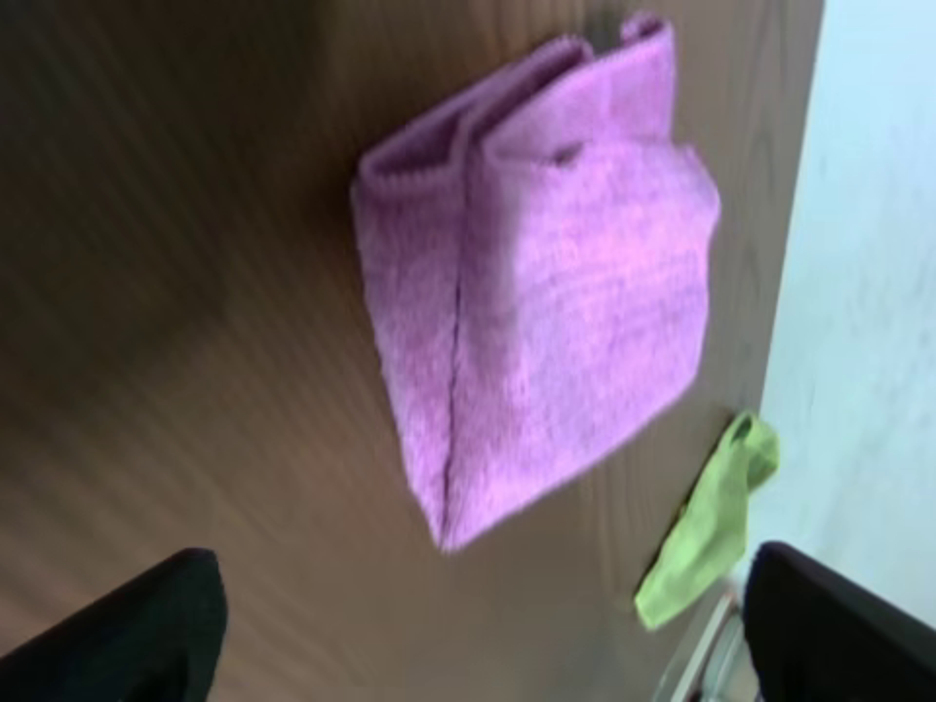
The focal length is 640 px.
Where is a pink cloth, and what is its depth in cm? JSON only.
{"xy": [535, 203], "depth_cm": 17.3}
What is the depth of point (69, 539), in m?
0.13
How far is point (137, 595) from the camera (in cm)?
7.9
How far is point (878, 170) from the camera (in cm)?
50.5
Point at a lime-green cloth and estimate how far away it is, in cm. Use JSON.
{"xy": [704, 546], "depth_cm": 66.2}
